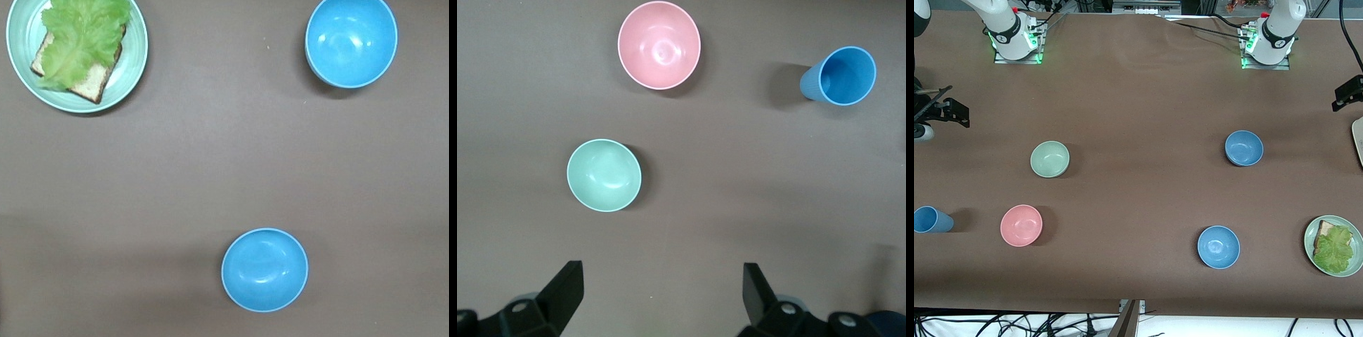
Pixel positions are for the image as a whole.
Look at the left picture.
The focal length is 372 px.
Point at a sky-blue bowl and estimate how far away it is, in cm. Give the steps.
Location: (352, 36)
Edges: (305, 39), (398, 39)
Apparent size = 398 − 305 = 93 px
Actual size ≈ 13.7 cm
Depth = focal length × actual size ÷ apparent size = 372 × 13.7 ÷ 93 = 54.8 cm
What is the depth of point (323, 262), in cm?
62.7
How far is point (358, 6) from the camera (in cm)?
54.9
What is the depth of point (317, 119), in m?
0.59
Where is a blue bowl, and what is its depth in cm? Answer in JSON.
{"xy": [264, 269], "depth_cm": 61.2}
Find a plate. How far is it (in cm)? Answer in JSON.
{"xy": [23, 62], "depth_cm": 54.2}
